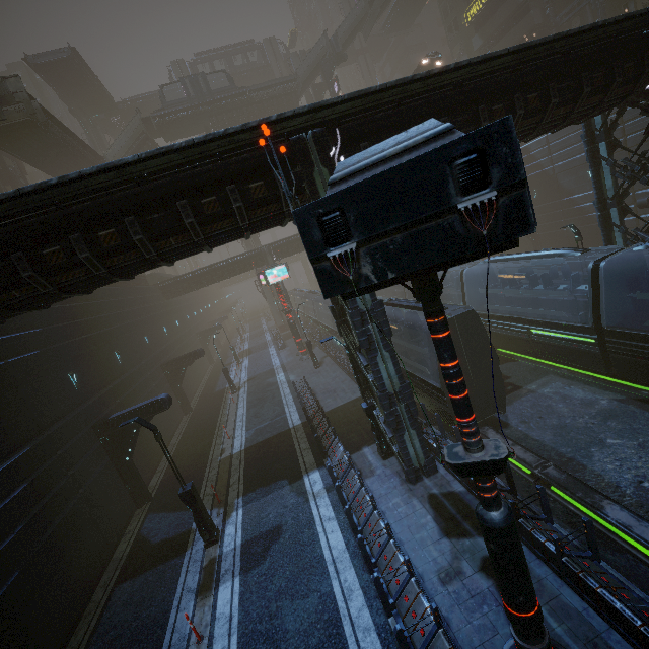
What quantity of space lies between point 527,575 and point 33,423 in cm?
1642

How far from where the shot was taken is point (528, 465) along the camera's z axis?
36.4ft

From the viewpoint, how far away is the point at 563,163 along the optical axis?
95.6ft

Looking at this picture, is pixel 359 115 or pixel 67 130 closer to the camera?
pixel 359 115

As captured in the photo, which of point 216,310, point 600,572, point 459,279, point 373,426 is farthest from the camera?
point 216,310

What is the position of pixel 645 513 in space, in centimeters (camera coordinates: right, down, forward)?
(899, 530, 909)

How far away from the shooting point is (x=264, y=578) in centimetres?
1013

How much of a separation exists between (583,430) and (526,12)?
1870 inches

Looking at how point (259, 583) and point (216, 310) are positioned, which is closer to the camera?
point (259, 583)

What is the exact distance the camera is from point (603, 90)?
1118cm

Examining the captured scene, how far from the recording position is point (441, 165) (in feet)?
11.8

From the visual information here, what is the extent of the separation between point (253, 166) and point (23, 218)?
5.56 m

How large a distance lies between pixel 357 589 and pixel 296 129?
12.7 m

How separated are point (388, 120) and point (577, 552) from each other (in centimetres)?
1174

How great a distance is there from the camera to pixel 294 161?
9.07 m

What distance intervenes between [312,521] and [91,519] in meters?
9.60

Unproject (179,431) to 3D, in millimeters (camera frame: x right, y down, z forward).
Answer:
(-11133, 8242, 25000)

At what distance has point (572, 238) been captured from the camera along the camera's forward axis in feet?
102

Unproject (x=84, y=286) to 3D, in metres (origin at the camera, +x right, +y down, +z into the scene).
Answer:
(-6.84, -1.08, 9.26)

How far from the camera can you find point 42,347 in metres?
14.8

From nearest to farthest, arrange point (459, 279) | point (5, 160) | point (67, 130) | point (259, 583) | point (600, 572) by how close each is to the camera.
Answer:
point (600, 572)
point (259, 583)
point (459, 279)
point (67, 130)
point (5, 160)

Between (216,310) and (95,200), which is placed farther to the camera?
(216,310)

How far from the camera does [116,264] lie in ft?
28.9
